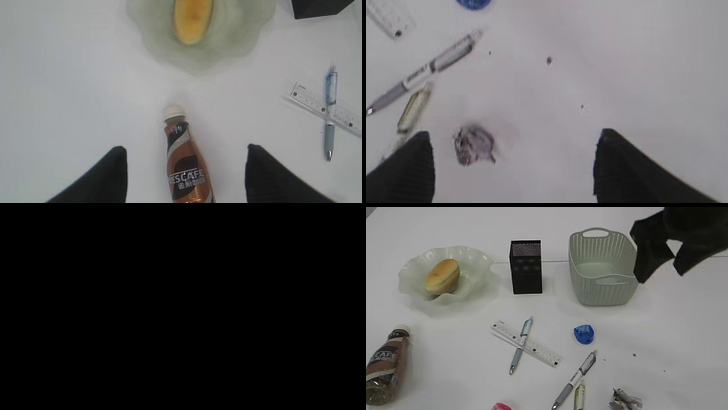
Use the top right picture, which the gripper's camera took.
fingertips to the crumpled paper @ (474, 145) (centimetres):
20.2
